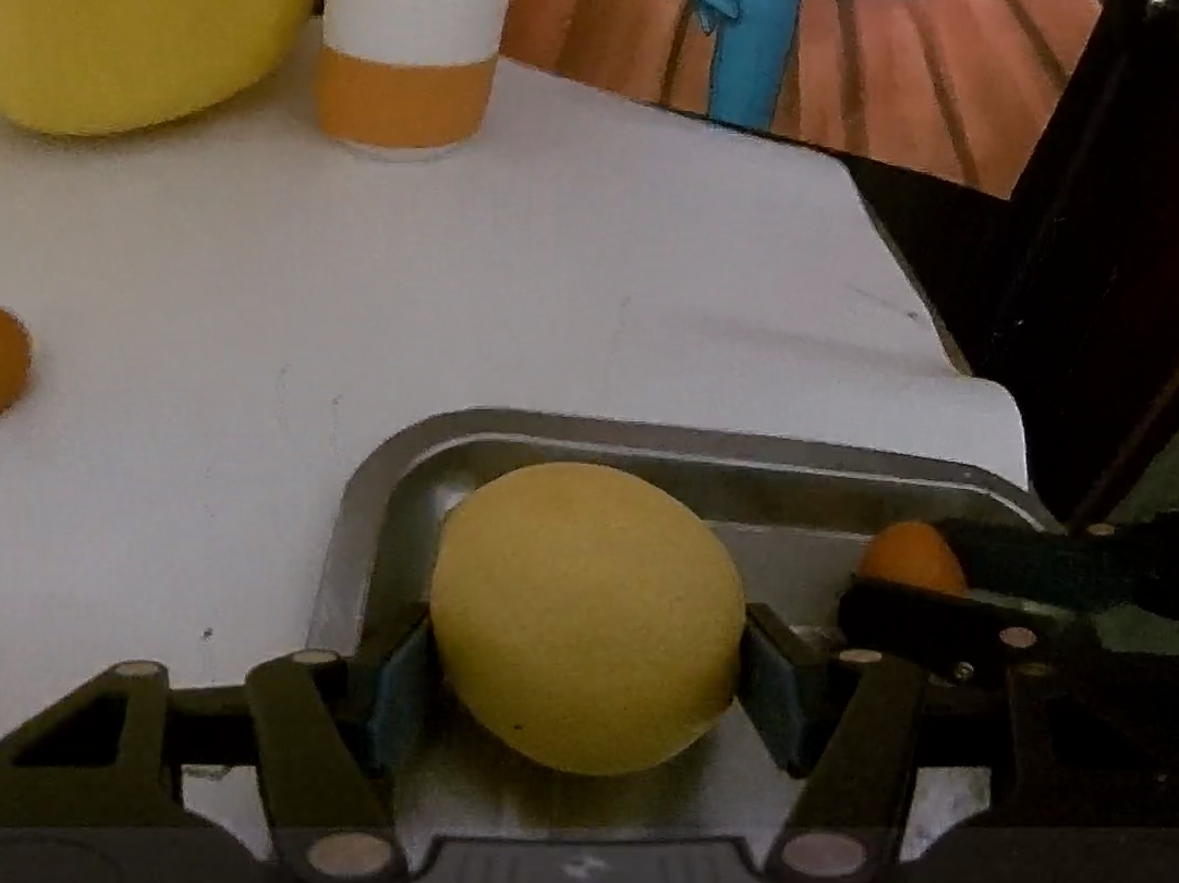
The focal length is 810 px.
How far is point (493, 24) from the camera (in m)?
0.31
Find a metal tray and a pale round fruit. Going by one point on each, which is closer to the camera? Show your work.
Metal tray: pixel (794, 512), depth ≈ 21.7 cm
Pale round fruit: pixel (582, 604), depth ≈ 12.3 cm
Depths: 12.3 < 21.7
Answer: pale round fruit
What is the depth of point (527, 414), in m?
0.21
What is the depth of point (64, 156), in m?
0.28
